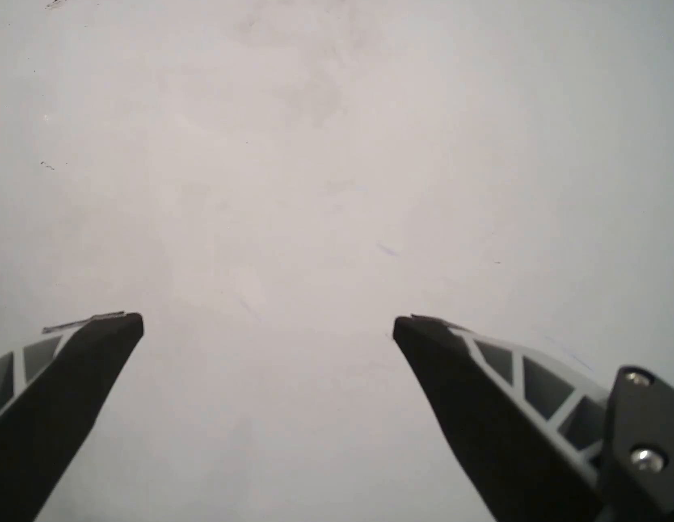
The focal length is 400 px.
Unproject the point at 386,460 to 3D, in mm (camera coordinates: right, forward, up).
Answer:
(31, 245, -121)

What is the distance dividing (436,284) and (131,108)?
0.198 m

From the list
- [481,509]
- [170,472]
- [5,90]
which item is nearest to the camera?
[5,90]

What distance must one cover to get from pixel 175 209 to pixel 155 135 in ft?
0.141

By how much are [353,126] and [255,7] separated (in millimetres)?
86

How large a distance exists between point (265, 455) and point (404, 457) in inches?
3.29

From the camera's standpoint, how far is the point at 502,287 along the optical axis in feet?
0.772

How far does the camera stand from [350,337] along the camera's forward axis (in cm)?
23.0

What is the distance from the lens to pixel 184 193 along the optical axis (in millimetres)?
205

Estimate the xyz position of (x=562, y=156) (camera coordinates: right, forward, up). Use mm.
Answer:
(131, 227, 59)

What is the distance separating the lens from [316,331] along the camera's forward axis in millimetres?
227

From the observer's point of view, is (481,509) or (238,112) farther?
(481,509)

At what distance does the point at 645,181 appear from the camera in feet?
0.778

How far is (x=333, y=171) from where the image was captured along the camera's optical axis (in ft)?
0.700

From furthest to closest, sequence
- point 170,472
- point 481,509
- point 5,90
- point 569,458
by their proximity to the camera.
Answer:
point 481,509, point 170,472, point 5,90, point 569,458

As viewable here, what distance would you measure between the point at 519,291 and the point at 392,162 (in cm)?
10.5

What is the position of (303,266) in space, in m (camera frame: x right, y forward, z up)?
(-0.018, 0.220, -0.004)

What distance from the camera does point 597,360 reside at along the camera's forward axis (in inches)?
9.88

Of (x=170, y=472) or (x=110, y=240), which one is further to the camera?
(x=170, y=472)

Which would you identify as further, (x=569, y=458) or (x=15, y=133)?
(x=15, y=133)

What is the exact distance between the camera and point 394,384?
23.7 cm

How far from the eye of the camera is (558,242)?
0.235 m

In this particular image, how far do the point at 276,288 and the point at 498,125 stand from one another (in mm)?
153
